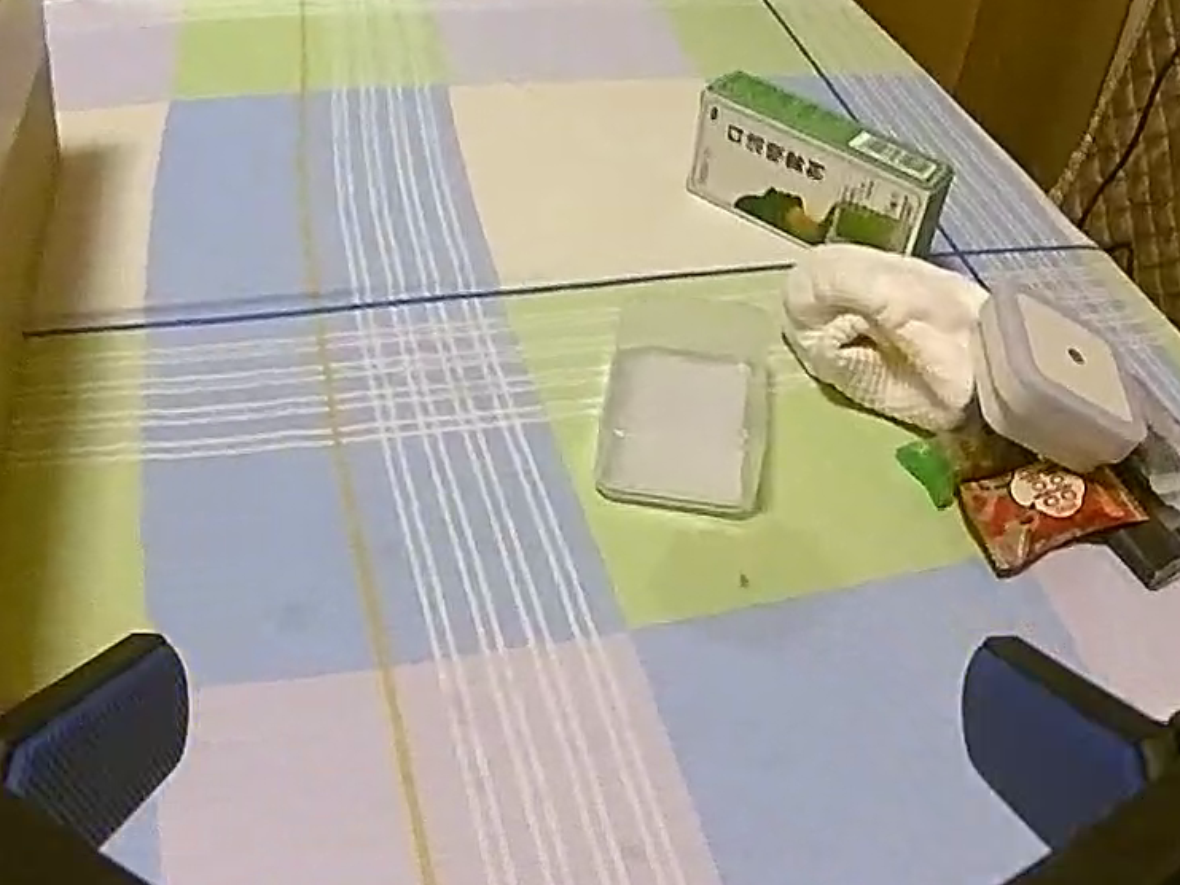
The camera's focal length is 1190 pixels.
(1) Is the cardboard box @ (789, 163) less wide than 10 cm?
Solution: Yes.
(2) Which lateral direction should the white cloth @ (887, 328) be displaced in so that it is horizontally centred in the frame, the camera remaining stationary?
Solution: Left.
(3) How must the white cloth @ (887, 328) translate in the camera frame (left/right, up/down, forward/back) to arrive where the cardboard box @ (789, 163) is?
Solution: 2.2 cm to the left; 7.6 cm up; 8.6 cm forward.
